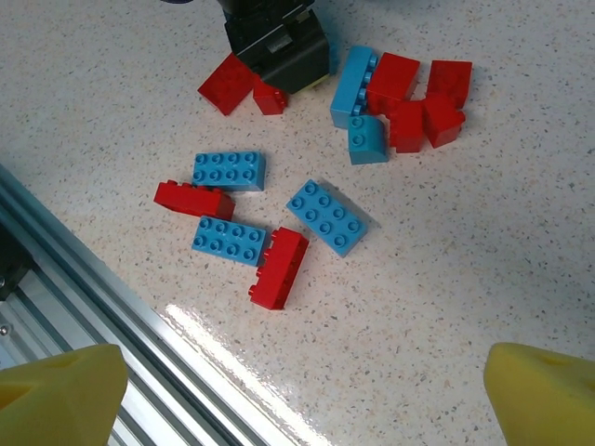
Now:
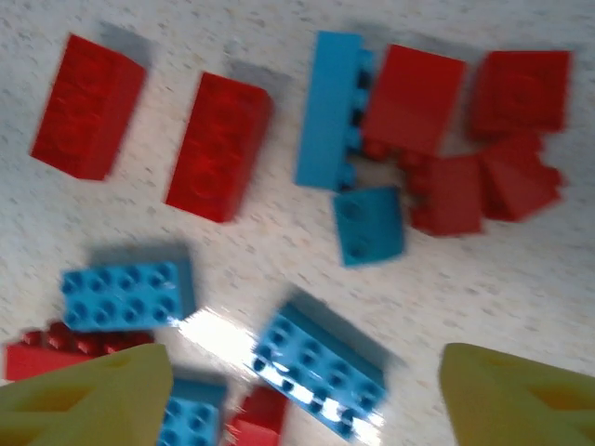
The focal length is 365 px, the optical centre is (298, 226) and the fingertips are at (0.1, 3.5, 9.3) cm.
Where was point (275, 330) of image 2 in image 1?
[306, 188]
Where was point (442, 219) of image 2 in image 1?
[402, 131]
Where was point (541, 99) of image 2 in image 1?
[457, 82]
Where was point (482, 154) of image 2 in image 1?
[424, 102]
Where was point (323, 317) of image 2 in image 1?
[336, 194]
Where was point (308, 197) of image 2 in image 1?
[336, 132]
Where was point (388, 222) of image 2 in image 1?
[375, 132]
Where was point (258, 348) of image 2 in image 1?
[295, 198]
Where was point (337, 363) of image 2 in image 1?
[339, 208]
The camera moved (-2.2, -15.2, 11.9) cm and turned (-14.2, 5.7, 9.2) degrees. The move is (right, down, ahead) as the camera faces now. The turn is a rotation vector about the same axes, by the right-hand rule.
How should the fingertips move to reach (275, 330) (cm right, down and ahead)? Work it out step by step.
In image 1: (306, 188)
Lens distortion: small
Without the rotation = (306, 188) rotated by (14.2, -5.7, -9.2) degrees = (255, 94)
Disparity in y = 94 - 330 = -236 px
Pixels from centre = 94 - 226 = -132 px
Depth = (focal length * move down - pixels from centre * move ahead) / disparity = (365 * (-15.2) - (-132) * 11.9) / (-236) = (-5548 - (-1570.8)) / (-236) = -3977.2 / (-236) = 16.9 cm
Right of the camera = (x - centre x) * depth / focal length = (275 - 298) * 16.9 / 365 = -1.1 cm
Down from the camera = (y - centre y) * depth / focal length = (330 - 226) * 16.9 / 365 = 4.8 cm
From the fingertips = (right, down, depth) - fingertips = (-1.1, 4.8, 16.9) - (0.1, 3.5, 9.3) = (-1.2, 1.3, 7.6) cm
Between the fingers? no
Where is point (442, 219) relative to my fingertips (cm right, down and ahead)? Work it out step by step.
In image 1: (402, 131)
Lens distortion: small
Without the rotation = (402, 131) rotated by (14.2, -5.7, -9.2) degrees = (347, 15)
Disparity in y = 15 - 219 = -204 px
Pixels from centre = 15 - 226 = -211 px
Depth = (focal length * move down - pixels from centre * move ahead) / disparity = (365 * (-15.2) - (-211) * 11.9) / (-204) = (-5548 - (-2510.9)) / (-204) = -3037.1 / (-204) = 14.9 cm
Right of the camera = (x - centre x) * depth / focal length = (442 - 298) * 14.9 / 365 = 5.9 cm
Down from the camera = (y - centre y) * depth / focal length = (219 - 226) * 14.9 / 365 = -0.3 cm
From the fingertips = (right, down, depth) - fingertips = (5.9, -0.3, 14.9) - (0.1, 3.5, 9.3) = (5.8, -3.8, 5.6) cm
Between the fingers? no
